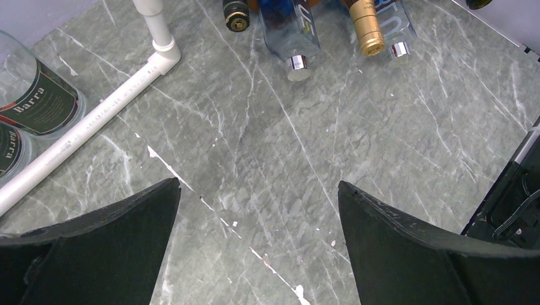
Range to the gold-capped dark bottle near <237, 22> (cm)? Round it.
31 centimetres

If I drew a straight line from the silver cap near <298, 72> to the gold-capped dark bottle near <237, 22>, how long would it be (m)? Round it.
0.11 metres

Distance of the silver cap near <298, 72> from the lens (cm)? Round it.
38 centimetres

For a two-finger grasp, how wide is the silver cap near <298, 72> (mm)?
30 millimetres

